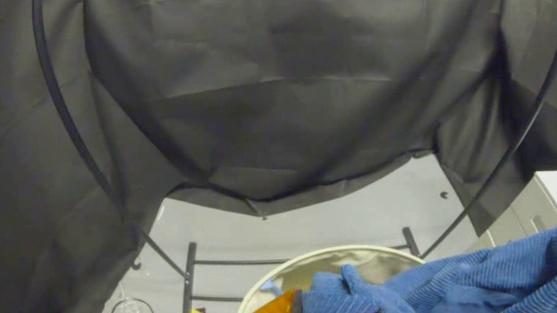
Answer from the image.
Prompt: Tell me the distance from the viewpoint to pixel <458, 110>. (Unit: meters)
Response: Roughly 0.978 meters.

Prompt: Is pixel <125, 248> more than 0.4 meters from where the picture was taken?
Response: Yes.

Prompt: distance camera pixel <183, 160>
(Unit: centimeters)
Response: Roughly 109.3 centimeters.

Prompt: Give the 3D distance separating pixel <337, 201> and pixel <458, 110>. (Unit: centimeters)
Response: Roughly 75.5 centimeters.

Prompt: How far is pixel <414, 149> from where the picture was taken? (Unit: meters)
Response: Roughly 1.123 meters.

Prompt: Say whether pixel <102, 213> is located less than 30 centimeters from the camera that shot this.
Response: No.

